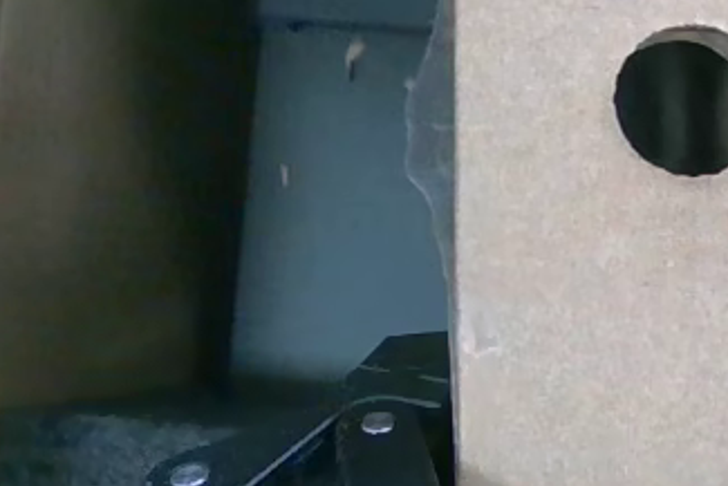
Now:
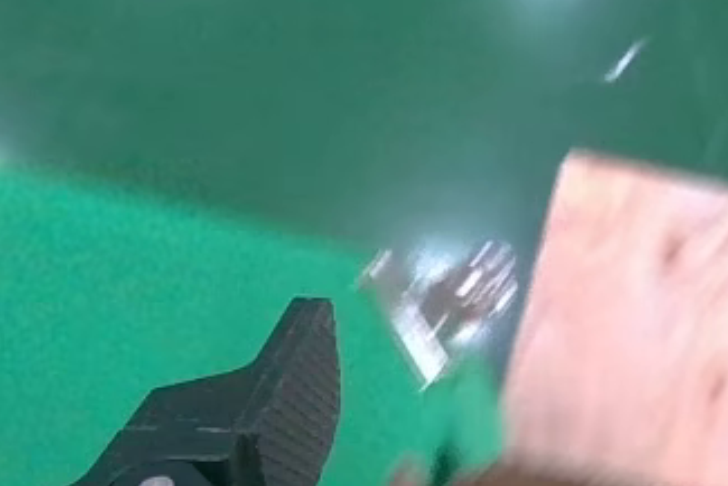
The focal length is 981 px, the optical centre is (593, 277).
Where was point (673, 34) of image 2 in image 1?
out of view
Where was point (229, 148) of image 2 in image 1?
out of view
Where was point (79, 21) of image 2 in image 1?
out of view
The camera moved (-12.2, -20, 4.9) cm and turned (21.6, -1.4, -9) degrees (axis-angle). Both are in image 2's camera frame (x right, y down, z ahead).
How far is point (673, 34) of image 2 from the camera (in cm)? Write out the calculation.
Same point in image 1: out of view, so can't triangulate
Estimated depth ≈ 54.7 cm
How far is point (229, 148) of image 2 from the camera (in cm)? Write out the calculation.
Same point in image 1: out of view, so can't triangulate
Estimated depth ≈ 51.9 cm
